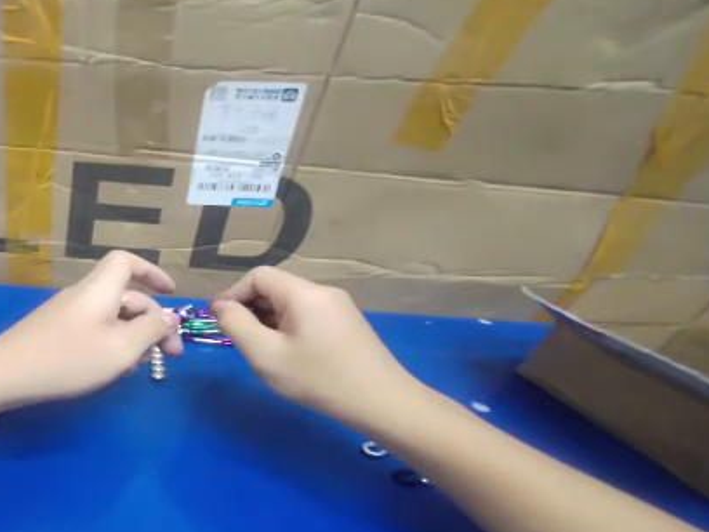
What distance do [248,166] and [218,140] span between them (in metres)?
0.04

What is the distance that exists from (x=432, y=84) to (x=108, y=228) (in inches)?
11.37

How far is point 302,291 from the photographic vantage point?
30.9 cm

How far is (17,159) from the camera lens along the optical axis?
42.2 cm

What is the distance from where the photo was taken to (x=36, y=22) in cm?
37.4

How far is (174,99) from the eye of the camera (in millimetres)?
443

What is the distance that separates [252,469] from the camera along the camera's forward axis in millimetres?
317

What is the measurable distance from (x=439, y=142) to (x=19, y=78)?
0.34m

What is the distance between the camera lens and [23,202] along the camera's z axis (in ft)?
1.46

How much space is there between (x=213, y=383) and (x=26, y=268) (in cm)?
24.8

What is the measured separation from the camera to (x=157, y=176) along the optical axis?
1.560ft

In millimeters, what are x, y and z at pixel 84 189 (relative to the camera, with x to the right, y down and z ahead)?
(-221, -97, 458)

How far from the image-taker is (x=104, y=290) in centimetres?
26.7

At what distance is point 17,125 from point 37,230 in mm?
125

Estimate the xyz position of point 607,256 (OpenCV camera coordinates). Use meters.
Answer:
(0.205, -0.007, 0.667)

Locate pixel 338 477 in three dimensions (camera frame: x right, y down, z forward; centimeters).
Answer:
(-0.5, 16.2, 34.1)

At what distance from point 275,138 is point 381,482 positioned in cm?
34.5

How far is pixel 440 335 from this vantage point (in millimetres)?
604
